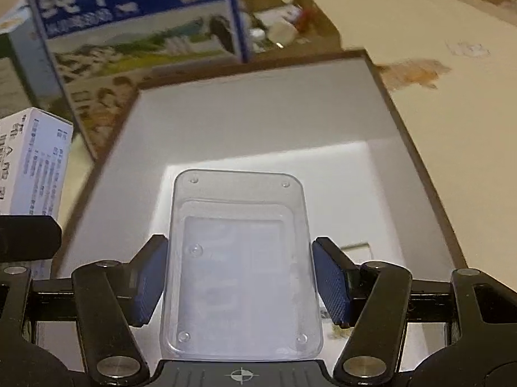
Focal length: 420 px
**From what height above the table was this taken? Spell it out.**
thirty-one centimetres

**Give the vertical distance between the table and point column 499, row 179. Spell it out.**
zero centimetres

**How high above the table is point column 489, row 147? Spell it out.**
zero centimetres

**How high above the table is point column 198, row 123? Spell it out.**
six centimetres

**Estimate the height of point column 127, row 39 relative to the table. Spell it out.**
seventeen centimetres

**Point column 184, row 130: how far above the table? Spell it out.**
five centimetres

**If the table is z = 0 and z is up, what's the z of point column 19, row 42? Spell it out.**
eighteen centimetres

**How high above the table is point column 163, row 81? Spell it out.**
eleven centimetres

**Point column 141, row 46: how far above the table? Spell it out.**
fifteen centimetres

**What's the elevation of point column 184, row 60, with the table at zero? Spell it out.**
thirteen centimetres

